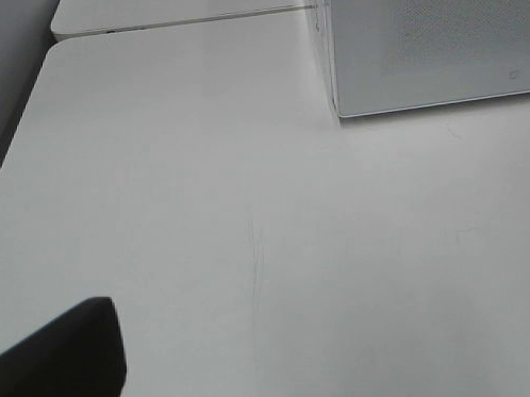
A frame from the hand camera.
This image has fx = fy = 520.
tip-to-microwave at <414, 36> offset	Right by 7.6 centimetres; up by 3.9 centimetres; forward by 38.8 centimetres.
